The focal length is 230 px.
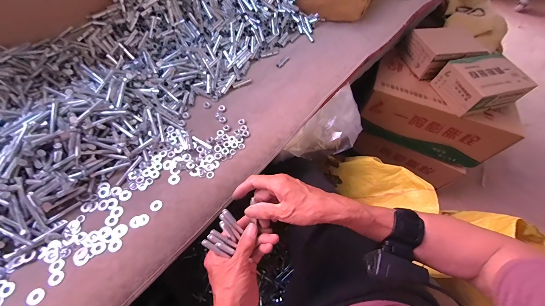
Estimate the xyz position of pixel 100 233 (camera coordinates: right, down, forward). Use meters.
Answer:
(-0.248, 0.116, 0.332)

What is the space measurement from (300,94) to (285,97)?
34mm

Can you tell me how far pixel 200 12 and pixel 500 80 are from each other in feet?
2.392

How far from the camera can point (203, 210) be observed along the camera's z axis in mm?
365

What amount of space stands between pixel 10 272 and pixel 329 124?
0.556 m

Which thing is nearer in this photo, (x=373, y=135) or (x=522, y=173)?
(x=373, y=135)

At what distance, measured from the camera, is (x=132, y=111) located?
410 millimetres

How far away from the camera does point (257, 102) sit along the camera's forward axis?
18.55 inches

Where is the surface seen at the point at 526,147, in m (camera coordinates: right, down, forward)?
(1.017, -0.021, 0.919)

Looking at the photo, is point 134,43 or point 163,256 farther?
point 134,43

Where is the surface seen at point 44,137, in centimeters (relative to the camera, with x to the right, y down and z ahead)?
(-31.8, -2.1, 32.1)

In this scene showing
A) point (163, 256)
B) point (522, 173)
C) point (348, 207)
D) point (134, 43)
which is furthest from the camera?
point (522, 173)

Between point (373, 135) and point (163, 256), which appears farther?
point (373, 135)

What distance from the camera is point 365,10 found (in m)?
0.629

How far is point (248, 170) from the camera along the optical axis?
40.6cm

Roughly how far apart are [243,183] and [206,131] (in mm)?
159

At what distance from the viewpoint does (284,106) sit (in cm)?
46.8

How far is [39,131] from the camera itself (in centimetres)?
34.1

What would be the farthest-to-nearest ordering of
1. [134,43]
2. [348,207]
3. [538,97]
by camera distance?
[538,97], [134,43], [348,207]

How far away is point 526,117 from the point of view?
1.042 meters

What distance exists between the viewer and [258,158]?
41.5cm

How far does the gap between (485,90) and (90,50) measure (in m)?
0.885

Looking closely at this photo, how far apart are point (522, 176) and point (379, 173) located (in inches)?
30.47
